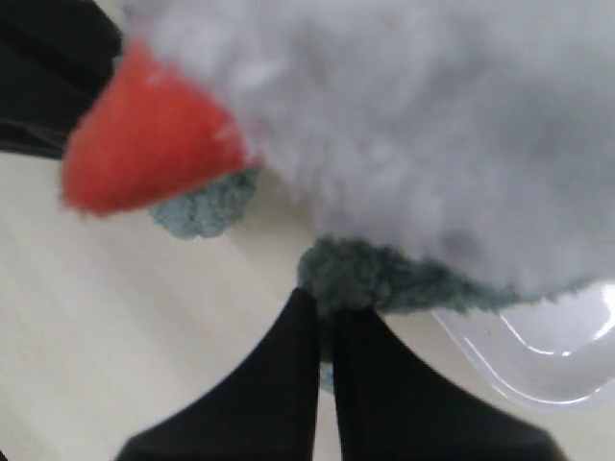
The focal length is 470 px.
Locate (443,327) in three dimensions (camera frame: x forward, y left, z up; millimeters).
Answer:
(203, -58, -50)

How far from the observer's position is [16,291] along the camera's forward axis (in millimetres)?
254

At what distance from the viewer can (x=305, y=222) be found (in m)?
0.22

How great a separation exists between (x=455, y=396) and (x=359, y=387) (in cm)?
1.4

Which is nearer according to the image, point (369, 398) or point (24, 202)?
point (369, 398)

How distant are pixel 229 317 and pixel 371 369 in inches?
6.26

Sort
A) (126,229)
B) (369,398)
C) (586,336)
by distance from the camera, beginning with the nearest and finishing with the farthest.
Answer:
(369,398)
(586,336)
(126,229)

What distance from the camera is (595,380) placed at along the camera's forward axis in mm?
190

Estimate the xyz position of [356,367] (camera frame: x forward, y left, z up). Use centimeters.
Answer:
(7.8, -0.8, -2.6)

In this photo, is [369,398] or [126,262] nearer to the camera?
[369,398]

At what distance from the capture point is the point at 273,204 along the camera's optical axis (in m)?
0.22

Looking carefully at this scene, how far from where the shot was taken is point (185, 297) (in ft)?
0.76

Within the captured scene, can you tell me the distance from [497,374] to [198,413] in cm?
16.9

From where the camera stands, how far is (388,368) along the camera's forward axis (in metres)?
0.08

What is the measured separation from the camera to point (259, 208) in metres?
0.22

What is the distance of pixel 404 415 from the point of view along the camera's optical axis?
0.201ft

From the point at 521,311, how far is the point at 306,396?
0.499 ft

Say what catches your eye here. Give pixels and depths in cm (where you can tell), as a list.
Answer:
- tray [553,360]: 19.3 cm
- nose [143,144]
- snowman [431,125]
